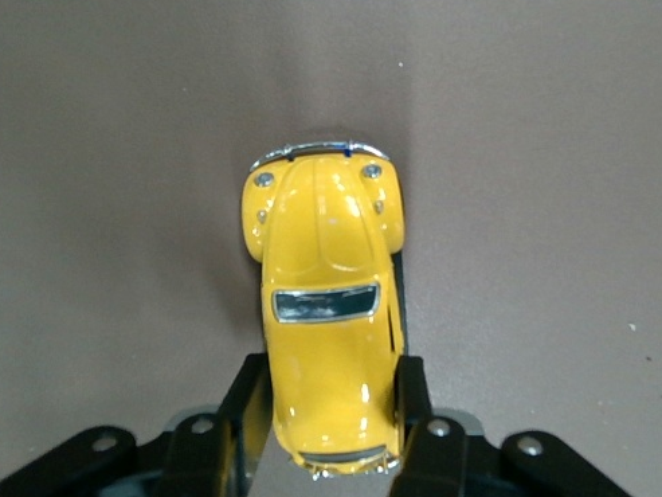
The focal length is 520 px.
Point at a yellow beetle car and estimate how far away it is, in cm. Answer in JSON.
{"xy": [321, 202], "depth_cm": 13.3}
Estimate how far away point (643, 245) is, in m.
0.178
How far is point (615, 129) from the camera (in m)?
0.169
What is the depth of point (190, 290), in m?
0.164
